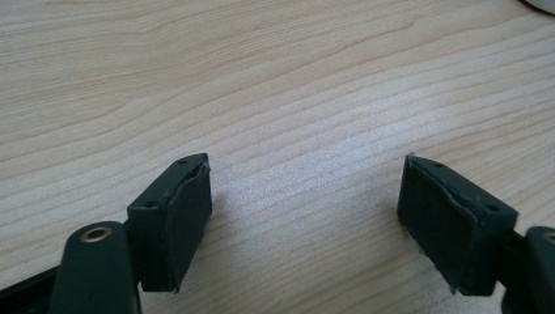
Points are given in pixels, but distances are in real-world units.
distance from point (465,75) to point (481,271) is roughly 118 millimeters
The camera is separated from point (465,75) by 145 millimeters.
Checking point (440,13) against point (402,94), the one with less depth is point (402,94).
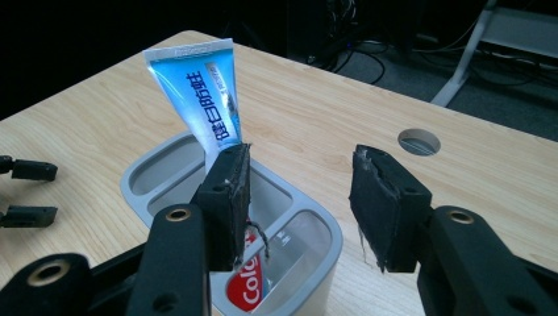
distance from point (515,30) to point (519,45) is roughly 69 millimeters
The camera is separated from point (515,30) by 1246 millimeters.
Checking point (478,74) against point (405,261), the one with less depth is point (405,261).
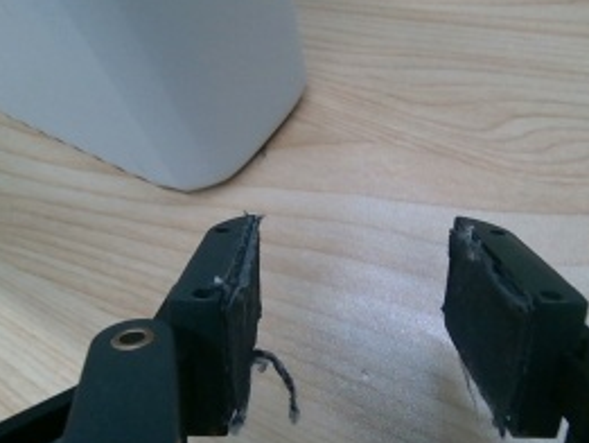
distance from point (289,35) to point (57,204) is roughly 98 millimeters
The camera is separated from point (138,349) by 67 millimeters.
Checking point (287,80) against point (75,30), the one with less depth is point (75,30).
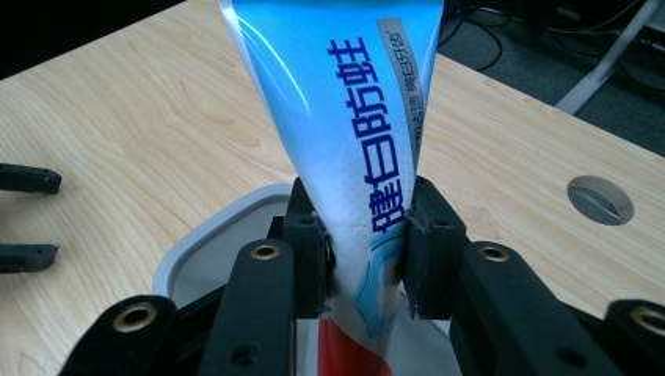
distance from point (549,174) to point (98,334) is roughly 333 millimeters
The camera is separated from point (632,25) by 1175 millimeters.
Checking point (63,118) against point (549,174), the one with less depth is point (549,174).
